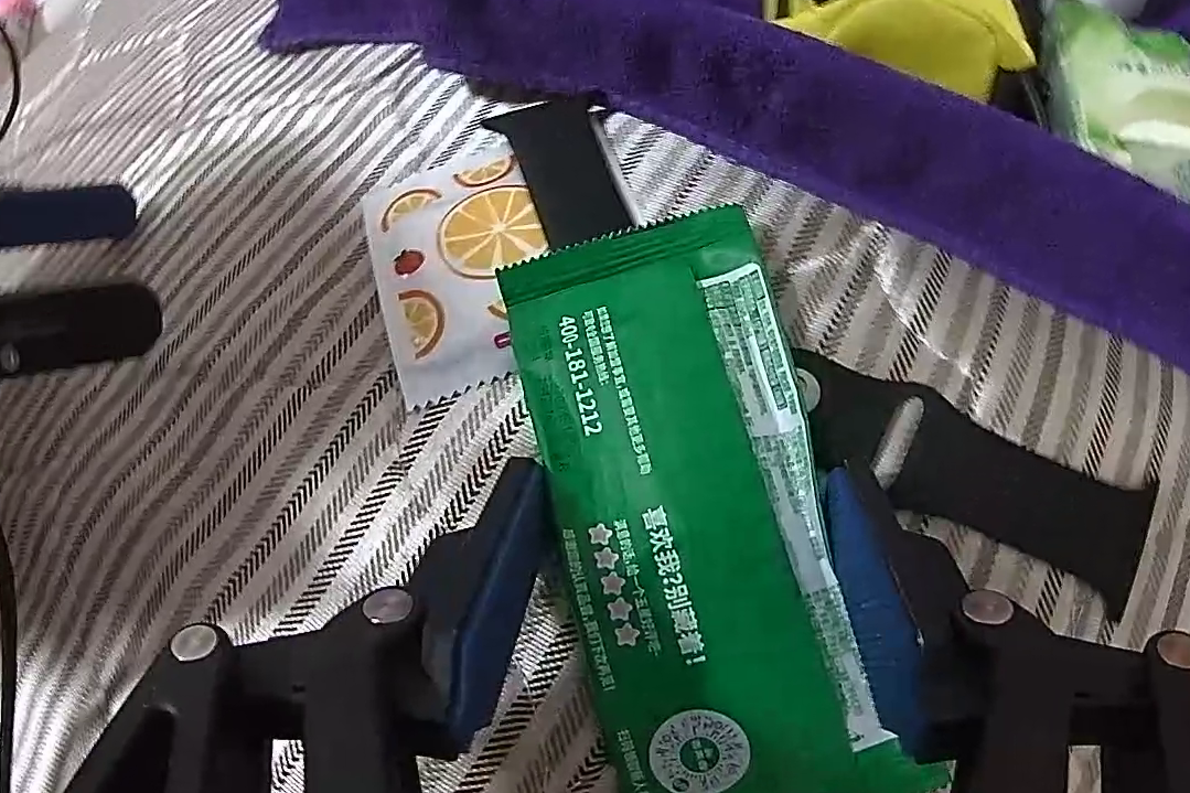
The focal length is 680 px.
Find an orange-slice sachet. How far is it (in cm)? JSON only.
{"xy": [441, 261], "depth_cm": 14.9}
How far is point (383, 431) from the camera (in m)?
0.129
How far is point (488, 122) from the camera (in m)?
0.173
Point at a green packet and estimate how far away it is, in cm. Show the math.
Pixel: (709, 504)
Opposite edges: (568, 584), (822, 493)
Size in pixels = sqrt((822 - 568)^2 + (584 - 493)^2) = 270 px
True size ≈ 4.7 cm
Distance = focal length * true size / size in pixels = 680 * 4.7 / 270 = 11.8 cm
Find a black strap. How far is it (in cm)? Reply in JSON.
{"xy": [563, 171], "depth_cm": 16.2}
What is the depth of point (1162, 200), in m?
0.114
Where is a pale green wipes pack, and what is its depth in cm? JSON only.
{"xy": [1148, 105], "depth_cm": 13.5}
